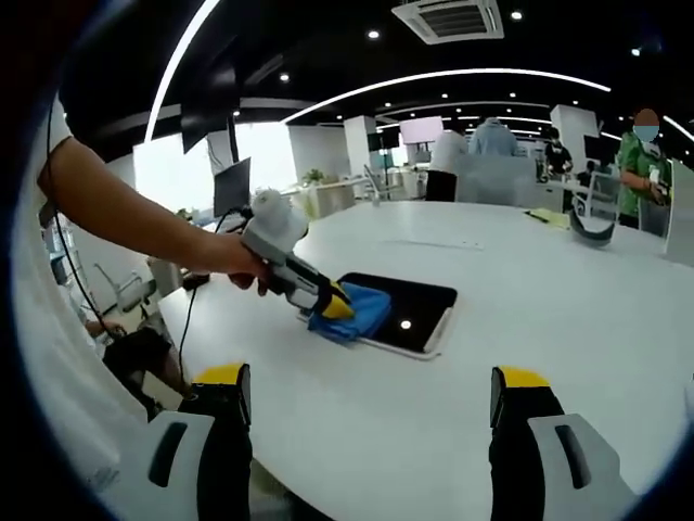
camera depth of the spot at pixel (x=485, y=370)	21.0 centimetres.
distance between the spot at pixel (x=394, y=278) and the spot at pixel (x=551, y=304)	29.7 centimetres.
which farther the spot at pixel (x=536, y=288) or the spot at pixel (x=280, y=213)	The spot at pixel (x=536, y=288).
the spot at pixel (x=394, y=278) camera depth	43.4 centimetres.
